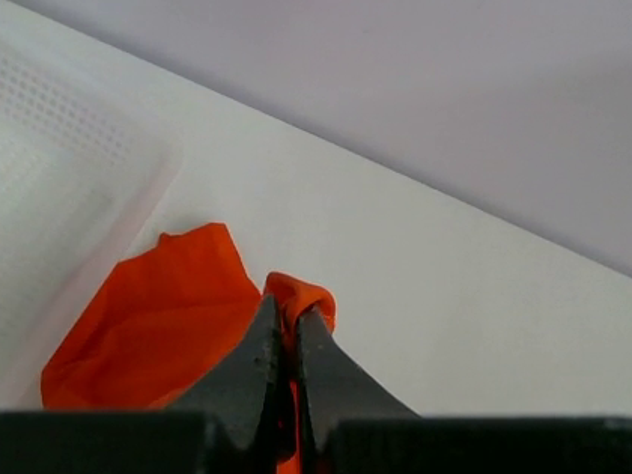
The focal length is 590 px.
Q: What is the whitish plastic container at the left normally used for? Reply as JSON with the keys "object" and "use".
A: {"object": "white plastic container", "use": "holding and storing items"}
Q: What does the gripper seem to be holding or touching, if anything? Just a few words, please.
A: A bright orange-red cloth
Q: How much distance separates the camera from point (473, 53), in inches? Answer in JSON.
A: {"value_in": 23.9}
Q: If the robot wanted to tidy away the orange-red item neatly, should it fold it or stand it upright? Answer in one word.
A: Fold
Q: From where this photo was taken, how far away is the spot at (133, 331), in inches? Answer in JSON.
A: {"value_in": 20.4}
